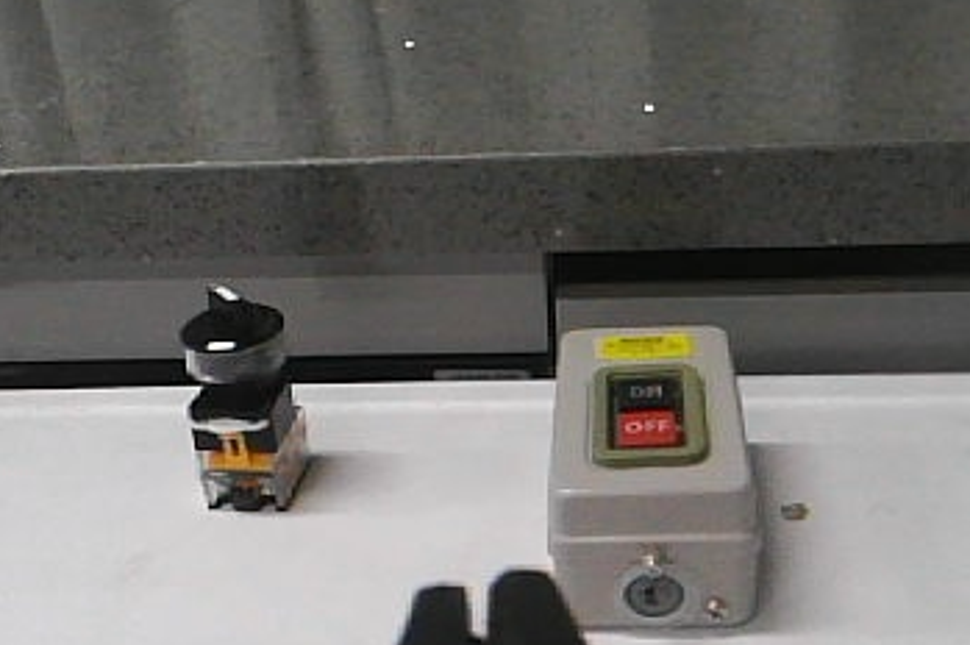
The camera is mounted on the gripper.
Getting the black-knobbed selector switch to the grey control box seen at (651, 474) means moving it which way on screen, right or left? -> right
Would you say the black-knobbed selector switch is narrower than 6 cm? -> yes
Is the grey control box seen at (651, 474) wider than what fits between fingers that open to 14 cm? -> no
